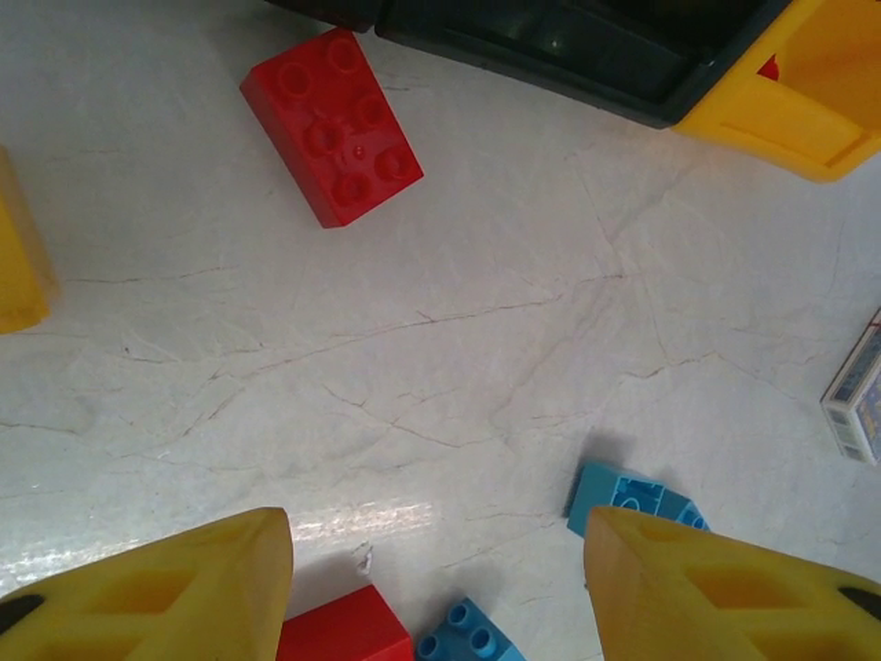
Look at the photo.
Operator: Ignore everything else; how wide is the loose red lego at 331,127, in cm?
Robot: 3.4 cm or so.
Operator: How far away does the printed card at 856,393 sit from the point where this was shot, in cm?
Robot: Somewhere near 33.1 cm.
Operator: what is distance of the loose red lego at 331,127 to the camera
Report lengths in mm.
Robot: Roughly 151 mm.
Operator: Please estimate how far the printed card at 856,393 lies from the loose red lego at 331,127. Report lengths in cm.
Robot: approx 35.5 cm
